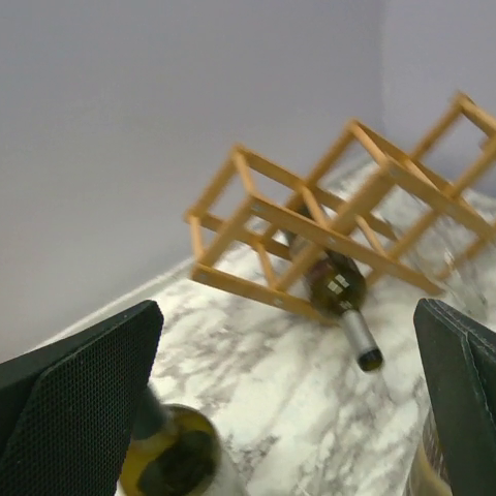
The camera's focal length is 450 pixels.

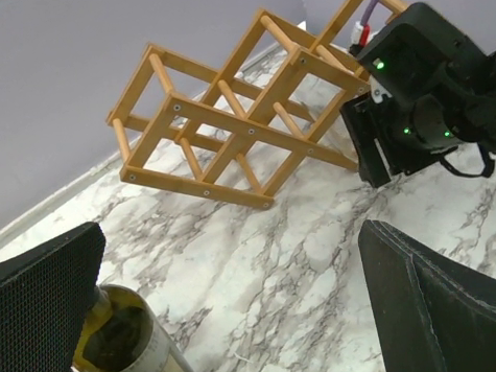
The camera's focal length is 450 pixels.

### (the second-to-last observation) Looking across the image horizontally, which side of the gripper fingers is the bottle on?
Right

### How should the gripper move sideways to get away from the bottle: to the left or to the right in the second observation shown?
Right

